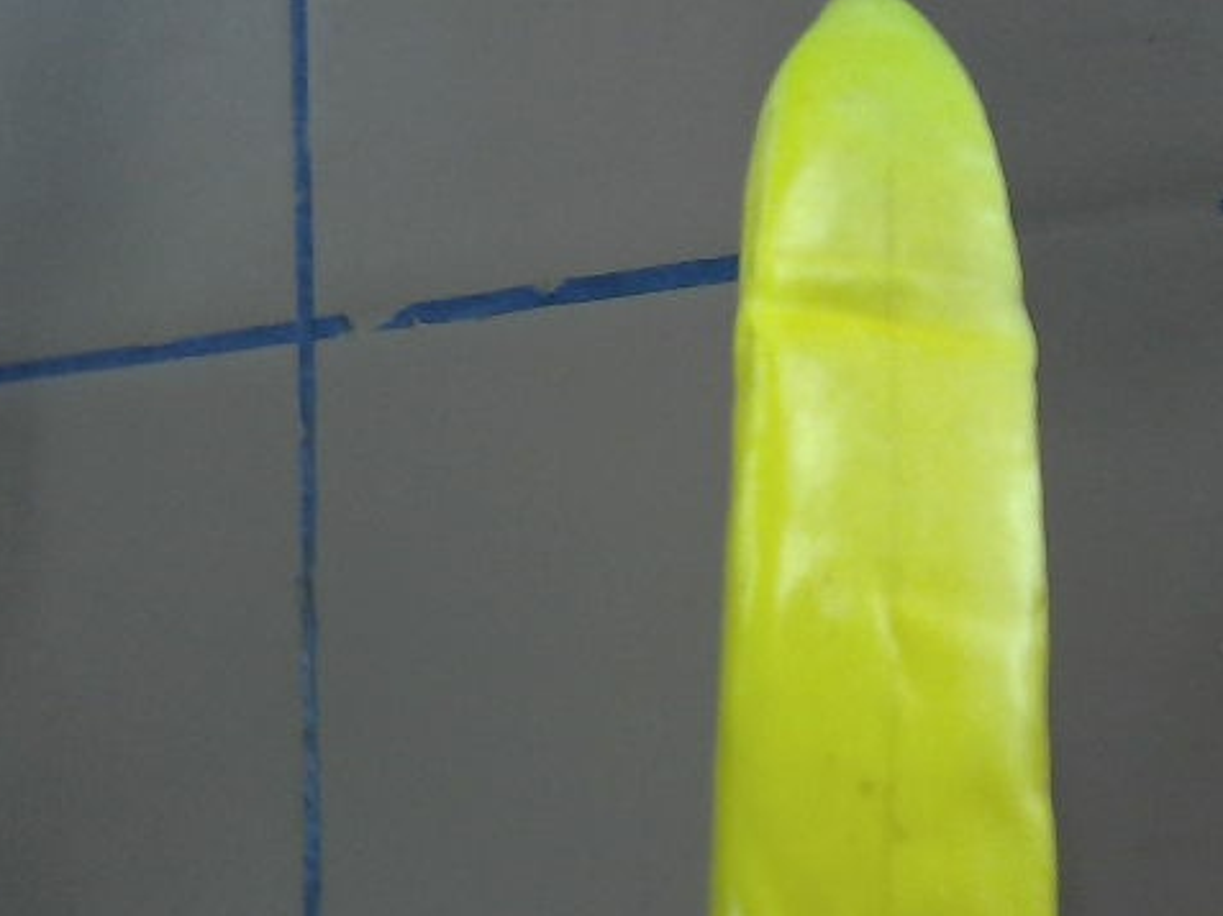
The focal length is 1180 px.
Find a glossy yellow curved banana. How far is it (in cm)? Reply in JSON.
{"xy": [883, 894], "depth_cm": 11.6}
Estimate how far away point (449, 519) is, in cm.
48.1
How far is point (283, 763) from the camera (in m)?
0.515
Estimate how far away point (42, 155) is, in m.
0.621
